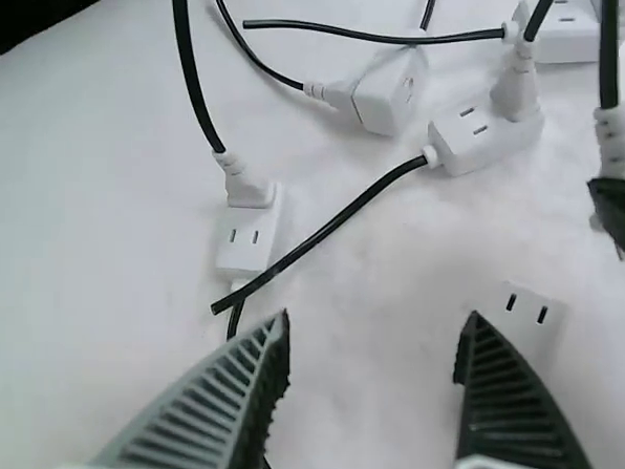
The estimated distance from the outlet sockets at column 246, row 242 to the spot at column 89, row 216 is 9 centimetres.
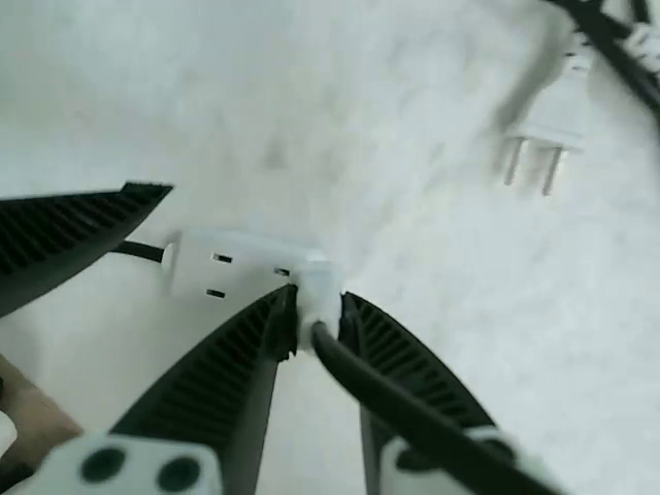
The estimated distance from the white outlet socket at column 232, row 266 to the spot at column 389, row 210 is 6 centimetres.
